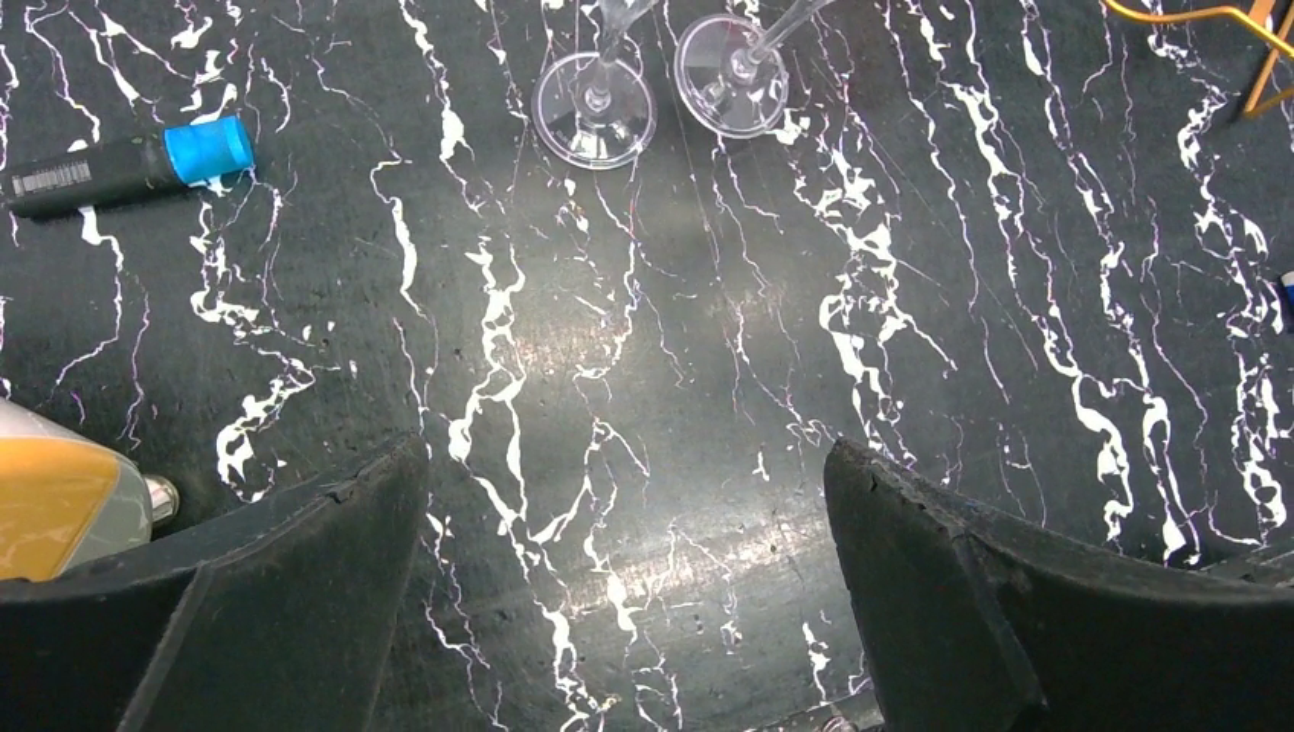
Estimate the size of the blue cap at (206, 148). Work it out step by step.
Real span ≈ 3.6 cm
Endpoints: (169, 159), (247, 137)
Apparent span = sqrt((247 - 169)^2 + (159 - 137)^2) = 81 px
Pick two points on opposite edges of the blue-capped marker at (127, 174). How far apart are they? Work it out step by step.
Real span ≈ 2.8 cm
Endpoints: (119, 141), (134, 201)
Apparent span = sqrt((134 - 119)^2 + (201 - 141)^2) = 62 px
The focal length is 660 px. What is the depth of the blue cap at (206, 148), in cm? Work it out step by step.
Depth = focal length * real span / apparent span = 660 * 3.6 / 81 = 29.3 cm
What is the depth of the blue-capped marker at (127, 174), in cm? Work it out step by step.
Depth = focal length * real span / apparent span = 660 * 2.8 / 62 = 29.8 cm
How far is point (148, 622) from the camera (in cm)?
6.3
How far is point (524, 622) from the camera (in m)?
0.33
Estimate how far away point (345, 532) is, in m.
0.11
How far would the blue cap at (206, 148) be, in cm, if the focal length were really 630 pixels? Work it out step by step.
Depth = focal length * real span / apparent span = 630 * 3.6 / 81 = 28.0 cm
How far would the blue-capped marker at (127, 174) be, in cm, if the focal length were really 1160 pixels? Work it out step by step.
Depth = focal length * real span / apparent span = 1160 * 2.8 / 62 = 52.4 cm
